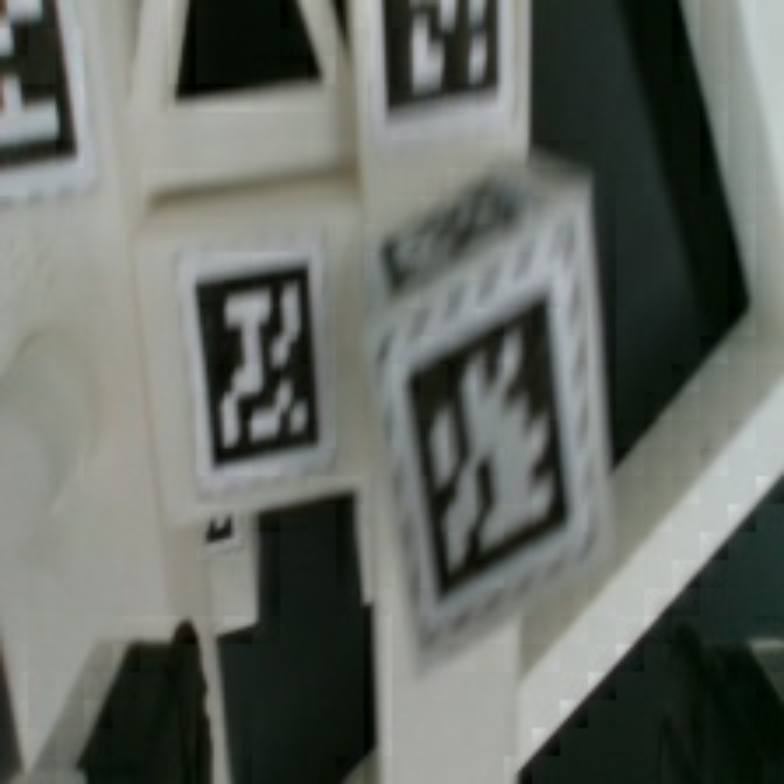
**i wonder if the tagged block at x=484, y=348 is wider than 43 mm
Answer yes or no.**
no

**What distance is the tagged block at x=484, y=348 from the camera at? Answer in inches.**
3.1 in

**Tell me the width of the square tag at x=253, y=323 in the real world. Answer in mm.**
25 mm

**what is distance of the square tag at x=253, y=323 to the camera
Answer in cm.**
10.6 cm

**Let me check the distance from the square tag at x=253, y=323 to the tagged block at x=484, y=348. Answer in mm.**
49 mm

